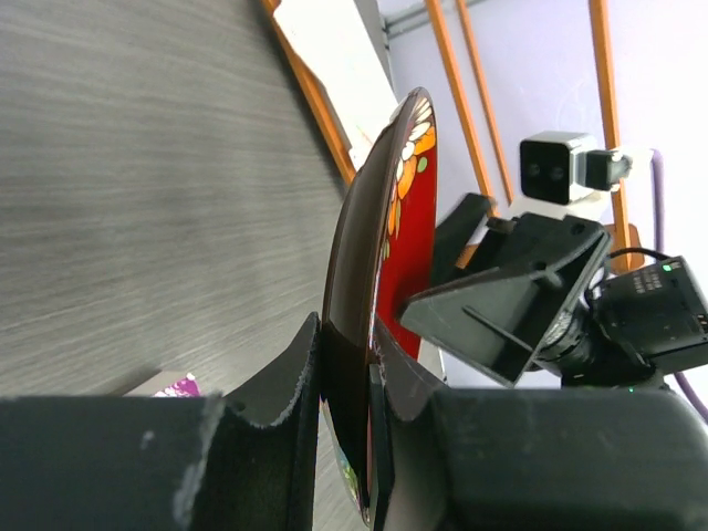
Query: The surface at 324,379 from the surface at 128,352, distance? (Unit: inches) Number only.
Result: 8
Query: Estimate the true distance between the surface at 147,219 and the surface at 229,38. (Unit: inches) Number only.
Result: 8
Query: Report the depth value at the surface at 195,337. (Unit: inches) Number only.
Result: 12
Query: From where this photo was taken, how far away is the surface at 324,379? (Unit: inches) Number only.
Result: 5
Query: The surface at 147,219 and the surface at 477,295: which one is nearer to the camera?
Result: surface at 477,295
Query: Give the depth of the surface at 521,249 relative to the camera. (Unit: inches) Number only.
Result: 10
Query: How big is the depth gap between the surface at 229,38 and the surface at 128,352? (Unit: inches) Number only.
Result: 4
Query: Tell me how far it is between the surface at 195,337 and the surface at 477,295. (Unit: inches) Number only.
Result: 8
